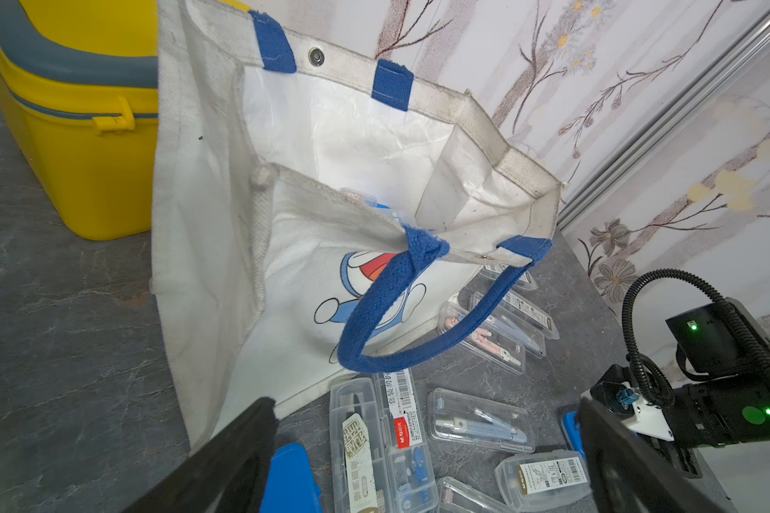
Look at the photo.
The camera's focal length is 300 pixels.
With the gripper as reference, the yellow plastic box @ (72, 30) sits to the left.
Ignoring sideways offset, the yellow plastic box is ahead of the fingertips along the tool axis by 15.9 cm.
The gripper's vertical error to the yellow plastic box, expressed in its own frame, is 11.4 cm up.
